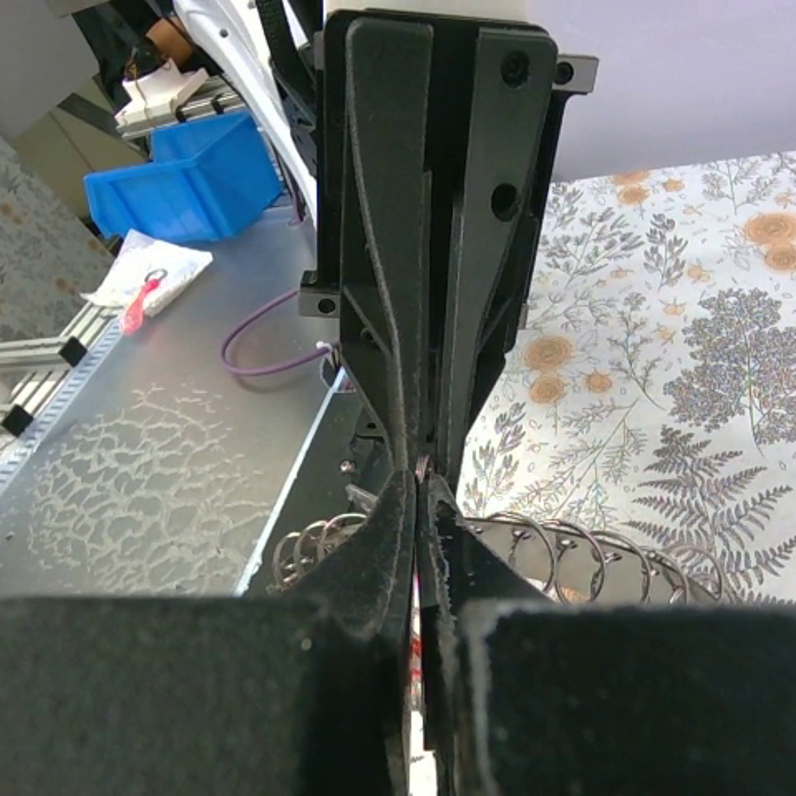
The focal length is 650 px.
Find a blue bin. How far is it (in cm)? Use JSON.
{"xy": [211, 181], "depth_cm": 79.2}
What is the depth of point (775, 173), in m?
0.592
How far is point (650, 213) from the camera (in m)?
0.611
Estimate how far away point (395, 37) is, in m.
0.160
